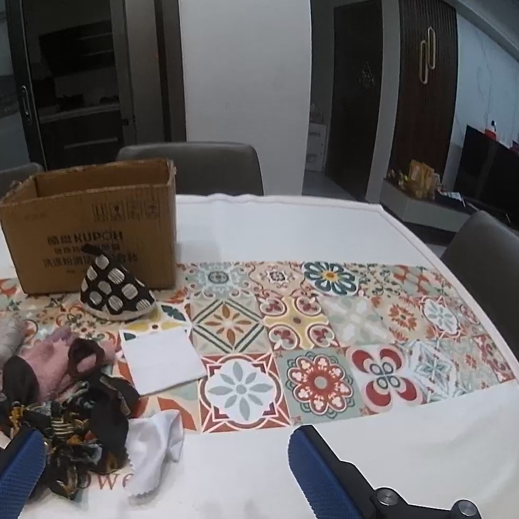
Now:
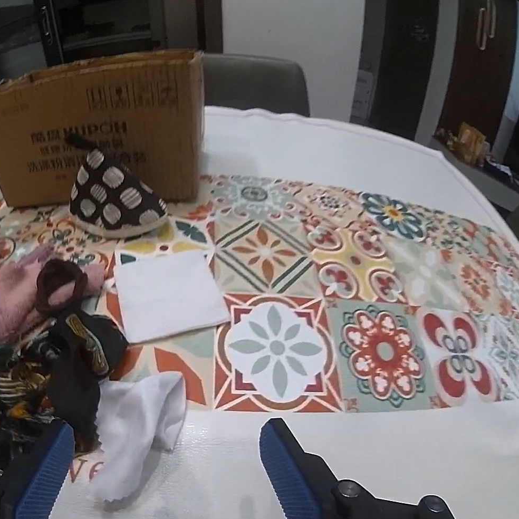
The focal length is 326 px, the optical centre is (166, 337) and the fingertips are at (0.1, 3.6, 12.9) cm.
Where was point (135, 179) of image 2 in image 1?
[132, 276]
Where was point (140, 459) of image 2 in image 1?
[157, 467]
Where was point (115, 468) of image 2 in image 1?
[141, 474]
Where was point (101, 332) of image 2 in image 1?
[121, 388]
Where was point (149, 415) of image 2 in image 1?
[162, 436]
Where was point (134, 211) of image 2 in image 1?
[132, 301]
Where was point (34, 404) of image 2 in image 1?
[82, 437]
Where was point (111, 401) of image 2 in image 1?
[134, 431]
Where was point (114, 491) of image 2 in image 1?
[142, 489]
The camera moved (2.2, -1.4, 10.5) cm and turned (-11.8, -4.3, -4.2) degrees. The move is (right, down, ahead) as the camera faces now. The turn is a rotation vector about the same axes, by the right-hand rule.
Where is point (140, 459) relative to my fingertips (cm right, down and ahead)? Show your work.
In image 1: (157, 467)
Lens distortion: small
Corrected for the turn = (157, 467) rotated by (11.8, 4.3, 4.2) degrees = (175, 394)
Shift in y = 394 - 459 = -65 px
Pixels from centre = 394 - 337 = 57 px
Depth = (focal length · move down - pixels from centre · move ahead) / shift = (326 · (-1.4) - 57 · 10.5) / (-65) = (-456.4 - 598.5) / (-65) = -1054.9 / (-65) = 16.2 cm
Right of the camera ≈ -1.4 cm
Down from the camera ≈ 6.4 cm
From the fingertips = (right, down, depth) - fingertips = (-1.4, 6.4, 16.2) - (0.1, 3.6, 12.9) = (-1.5, 2.8, 3.3) cm
If I closed now, would that point be between the fingertips? no
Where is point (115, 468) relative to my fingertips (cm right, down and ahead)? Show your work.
In image 1: (141, 474)
Lens distortion: small
Corrected for the turn = (141, 474) rotated by (11.8, 4.3, 4.2) degrees = (159, 399)
Shift in y = 399 - 468 = -69 px
Pixels from centre = 399 - 337 = 62 px
Depth = (focal length · move down - pixels from centre · move ahead) / shift = (326 · (-1.4) - 62 · 10.5) / (-69) = (-456.4 - 651) / (-69) = -1107.4 / (-69) = 16.0 cm
Right of the camera ≈ -2.7 cm
Down from the camera ≈ 6.9 cm
From the fingertips = (right, down, depth) - fingertips = (-2.7, 6.9, 16.0) - (0.1, 3.6, 12.9) = (-2.8, 3.3, 3.1) cm
If I closed now, would that point be between the fingertips? no
